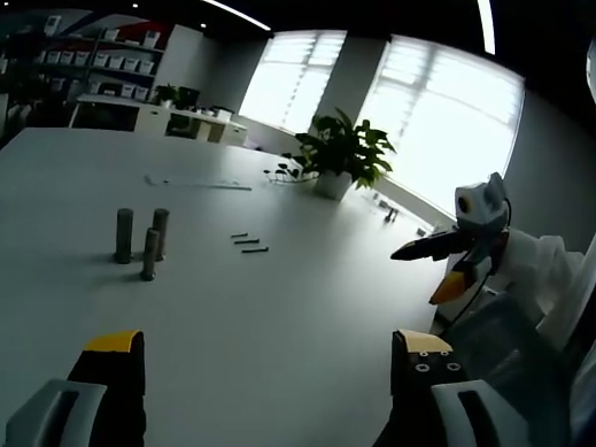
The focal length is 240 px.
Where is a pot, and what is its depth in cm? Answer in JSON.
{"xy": [333, 186], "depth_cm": 92.6}
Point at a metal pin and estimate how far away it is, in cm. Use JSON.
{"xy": [124, 229], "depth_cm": 24.2}
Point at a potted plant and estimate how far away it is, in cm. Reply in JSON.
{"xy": [343, 152], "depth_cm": 87.3}
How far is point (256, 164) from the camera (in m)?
1.028
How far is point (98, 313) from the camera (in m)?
0.186
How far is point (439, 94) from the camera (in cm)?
177.5
